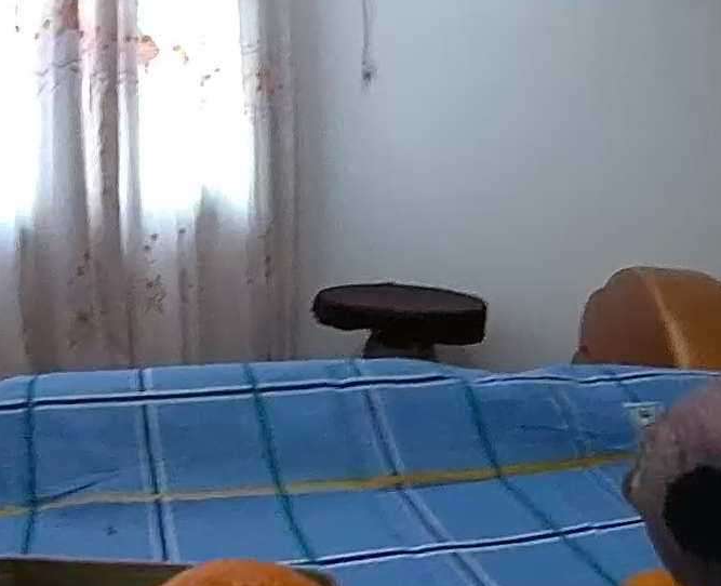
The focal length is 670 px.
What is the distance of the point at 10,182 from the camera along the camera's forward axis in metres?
1.208

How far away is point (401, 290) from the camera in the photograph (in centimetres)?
245.0

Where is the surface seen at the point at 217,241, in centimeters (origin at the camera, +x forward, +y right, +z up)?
(215.5, -46.3, 17.7)

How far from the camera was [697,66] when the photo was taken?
2.344 meters

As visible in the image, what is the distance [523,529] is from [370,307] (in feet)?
5.902

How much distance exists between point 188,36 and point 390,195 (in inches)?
42.45

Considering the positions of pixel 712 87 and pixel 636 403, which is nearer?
pixel 636 403

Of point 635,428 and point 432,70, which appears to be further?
point 432,70

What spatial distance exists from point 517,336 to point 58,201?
1.854 m

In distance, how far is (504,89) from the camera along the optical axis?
2536 millimetres

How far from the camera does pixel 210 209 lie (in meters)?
2.126

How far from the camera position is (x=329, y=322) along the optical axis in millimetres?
2201

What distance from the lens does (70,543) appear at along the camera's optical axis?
0.322 m

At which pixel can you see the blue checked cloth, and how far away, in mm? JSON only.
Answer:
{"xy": [258, 451], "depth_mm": 417}

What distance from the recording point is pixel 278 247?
250.6 cm

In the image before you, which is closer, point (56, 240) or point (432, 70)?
point (56, 240)

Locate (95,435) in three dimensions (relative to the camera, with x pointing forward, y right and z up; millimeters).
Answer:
(395, -171, -89)

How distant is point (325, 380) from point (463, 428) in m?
0.104
